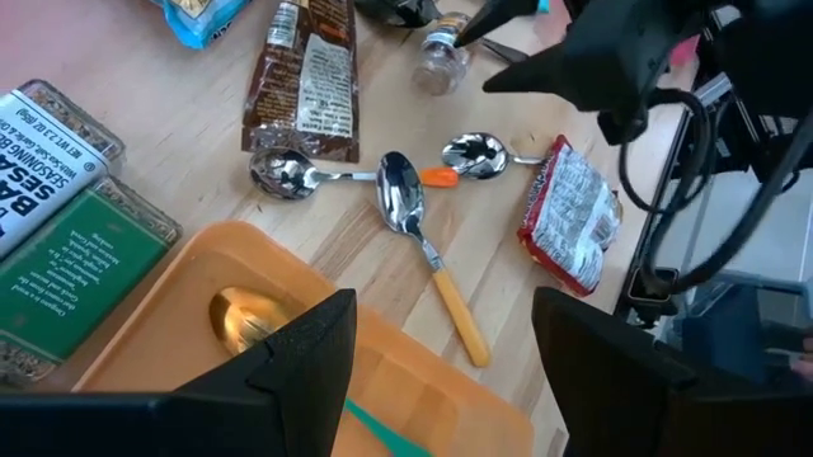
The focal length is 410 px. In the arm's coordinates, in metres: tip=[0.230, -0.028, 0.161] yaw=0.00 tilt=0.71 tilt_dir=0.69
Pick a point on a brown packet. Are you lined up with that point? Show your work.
Brown packet: pixel (300, 116)
Where the gripper would land if it went straight down: (270, 282)
Gap right in the image ≈ 0.015 m
Gap up in the image ≈ 0.108 m
Image right, in the arm's axes = (cos(yaw), sin(yaw)) = (cos(0.00), sin(0.00)) = (1.000, 0.000)
Image up, in the arm's axes = (-sin(yaw), cos(yaw)) = (0.000, 1.000)
Move = gap right * image right + gap up * image up = 0.015 * (1.000, 0.000) + 0.108 * (0.000, 1.000) = (0.015, 0.108) m
Target = tip + move = (0.230, -0.028) + (0.015, 0.108) = (0.245, 0.080) m
Length of the move = sqrt(0.015^2 + 0.108^2) = 0.109 m
Lined up (within 0.02 m)? 0.109 >= 0.02, so no
